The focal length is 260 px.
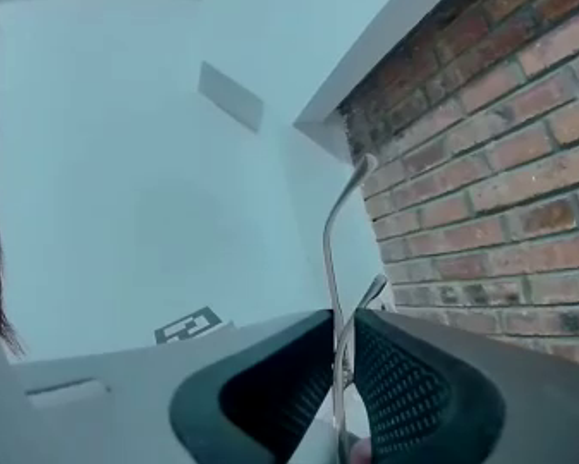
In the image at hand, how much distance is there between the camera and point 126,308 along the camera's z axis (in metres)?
0.582

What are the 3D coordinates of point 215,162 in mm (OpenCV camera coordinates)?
(-194, -173, 657)

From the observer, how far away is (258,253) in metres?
0.648

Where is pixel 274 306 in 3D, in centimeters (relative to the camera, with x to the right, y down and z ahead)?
(-3.9, 17.9, 63.5)

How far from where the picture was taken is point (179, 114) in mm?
656

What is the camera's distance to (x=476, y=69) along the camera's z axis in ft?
1.021

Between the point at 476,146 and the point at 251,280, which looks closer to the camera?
the point at 476,146

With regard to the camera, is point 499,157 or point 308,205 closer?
point 499,157

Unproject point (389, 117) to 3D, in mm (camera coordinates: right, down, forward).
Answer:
(228, -268, 536)

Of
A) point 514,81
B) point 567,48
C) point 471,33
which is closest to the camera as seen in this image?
point 567,48

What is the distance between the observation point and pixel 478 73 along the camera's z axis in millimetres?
310

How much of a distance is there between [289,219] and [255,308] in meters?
0.231

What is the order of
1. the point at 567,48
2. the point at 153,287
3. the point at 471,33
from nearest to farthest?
the point at 567,48 < the point at 471,33 < the point at 153,287

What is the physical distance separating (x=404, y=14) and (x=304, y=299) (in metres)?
0.651

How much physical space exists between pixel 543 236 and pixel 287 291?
0.544 metres

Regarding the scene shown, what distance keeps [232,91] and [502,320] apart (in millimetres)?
851

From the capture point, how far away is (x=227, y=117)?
2.215ft

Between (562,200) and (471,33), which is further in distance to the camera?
(471,33)

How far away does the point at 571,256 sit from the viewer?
245mm

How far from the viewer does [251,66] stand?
0.697 m

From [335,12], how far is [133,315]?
0.784 m

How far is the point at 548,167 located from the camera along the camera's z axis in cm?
25.1

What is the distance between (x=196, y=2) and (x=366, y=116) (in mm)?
738
